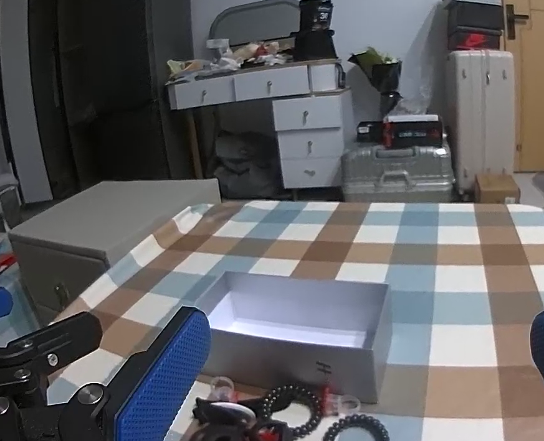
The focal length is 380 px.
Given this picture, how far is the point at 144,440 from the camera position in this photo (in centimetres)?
7.8

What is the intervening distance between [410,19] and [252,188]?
4.308 feet

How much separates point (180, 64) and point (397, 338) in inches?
84.85

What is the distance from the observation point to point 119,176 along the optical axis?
236.0 cm

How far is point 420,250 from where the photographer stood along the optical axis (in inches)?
20.26

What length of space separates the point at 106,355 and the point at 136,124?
197.5 centimetres

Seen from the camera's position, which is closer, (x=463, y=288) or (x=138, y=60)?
(x=463, y=288)

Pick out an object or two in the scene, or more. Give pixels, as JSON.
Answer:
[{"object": "box", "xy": [300, 339]}]

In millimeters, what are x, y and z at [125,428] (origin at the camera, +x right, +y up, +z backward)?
(-35, -45, -72)

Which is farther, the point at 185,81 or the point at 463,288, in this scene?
the point at 185,81

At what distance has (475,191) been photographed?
4.992ft

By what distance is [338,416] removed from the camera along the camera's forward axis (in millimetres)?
287

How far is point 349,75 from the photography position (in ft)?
6.725

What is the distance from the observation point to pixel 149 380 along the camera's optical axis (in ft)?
0.278

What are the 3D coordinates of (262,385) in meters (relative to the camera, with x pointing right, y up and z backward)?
(-0.015, -0.152, -0.334)

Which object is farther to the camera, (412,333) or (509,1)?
(509,1)

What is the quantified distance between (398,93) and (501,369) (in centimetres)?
189.6

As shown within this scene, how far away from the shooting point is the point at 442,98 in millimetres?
1968
